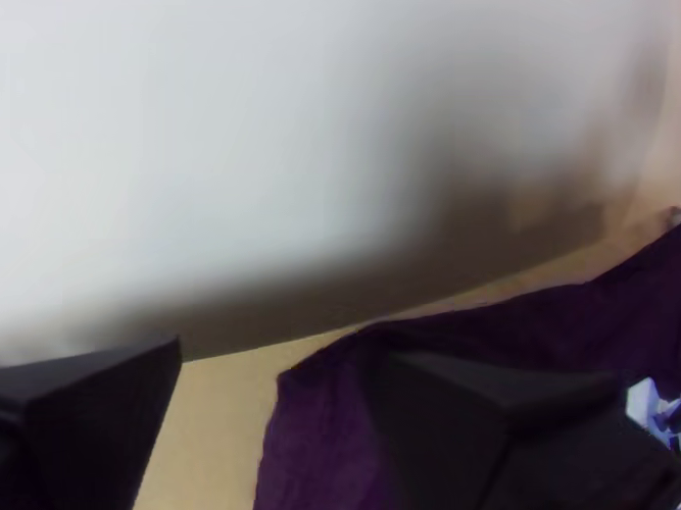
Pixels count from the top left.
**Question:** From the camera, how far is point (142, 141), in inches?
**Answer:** 13.6 inches

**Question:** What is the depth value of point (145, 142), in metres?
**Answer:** 0.346 metres

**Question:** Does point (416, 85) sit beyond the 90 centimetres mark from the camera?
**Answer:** no

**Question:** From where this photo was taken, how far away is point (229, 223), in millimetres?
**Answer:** 453 millimetres

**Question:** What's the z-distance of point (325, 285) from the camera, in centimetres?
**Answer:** 57.6 centimetres

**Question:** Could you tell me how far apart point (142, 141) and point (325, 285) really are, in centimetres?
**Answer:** 35.6 centimetres

